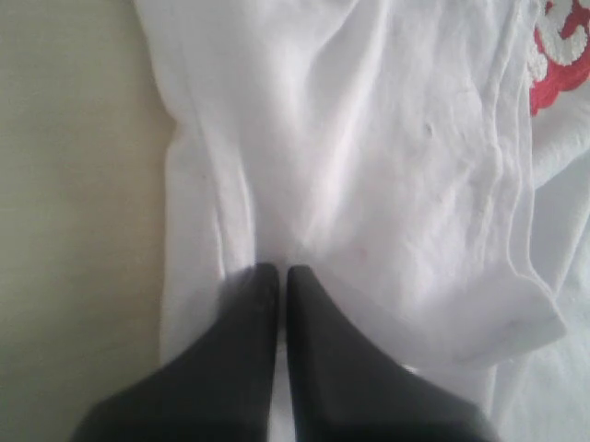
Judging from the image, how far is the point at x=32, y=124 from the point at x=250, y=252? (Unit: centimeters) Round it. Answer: 6cm.
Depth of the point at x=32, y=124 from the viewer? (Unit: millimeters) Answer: 100mm.
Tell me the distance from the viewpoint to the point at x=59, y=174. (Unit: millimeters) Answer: 102mm.
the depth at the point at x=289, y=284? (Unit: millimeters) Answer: 103mm.
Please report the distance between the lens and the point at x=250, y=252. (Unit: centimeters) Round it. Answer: 13cm.
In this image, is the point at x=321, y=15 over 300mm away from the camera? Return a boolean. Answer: False
